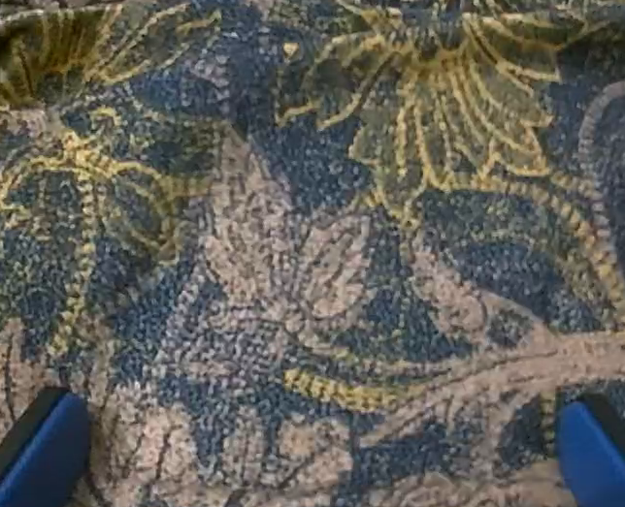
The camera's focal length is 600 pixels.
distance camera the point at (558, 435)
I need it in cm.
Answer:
Approximately 10.1 cm
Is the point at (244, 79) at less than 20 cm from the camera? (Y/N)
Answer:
Y
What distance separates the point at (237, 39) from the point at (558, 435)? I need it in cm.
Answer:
Approximately 11.8 cm
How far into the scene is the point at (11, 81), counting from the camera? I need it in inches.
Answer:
Approximately 5.5 in
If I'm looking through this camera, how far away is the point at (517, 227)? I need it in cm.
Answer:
Approximately 12.5 cm
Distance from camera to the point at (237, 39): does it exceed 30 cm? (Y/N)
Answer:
N
